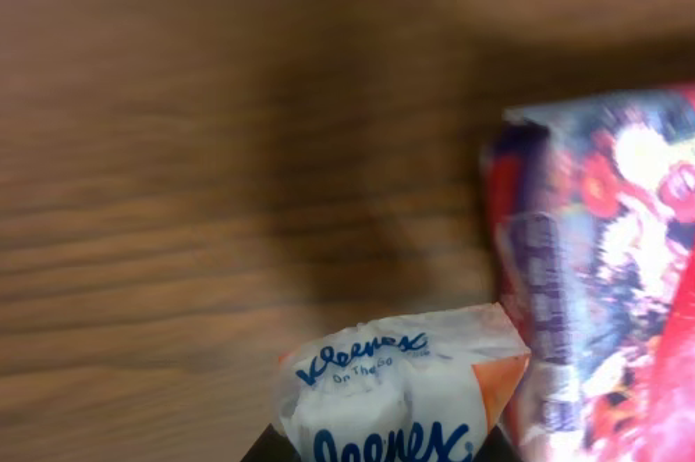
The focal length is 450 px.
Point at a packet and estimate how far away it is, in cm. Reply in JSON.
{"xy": [397, 388], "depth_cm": 6.9}
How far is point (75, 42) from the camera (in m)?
0.166
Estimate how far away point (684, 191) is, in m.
0.108
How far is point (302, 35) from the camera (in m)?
0.165
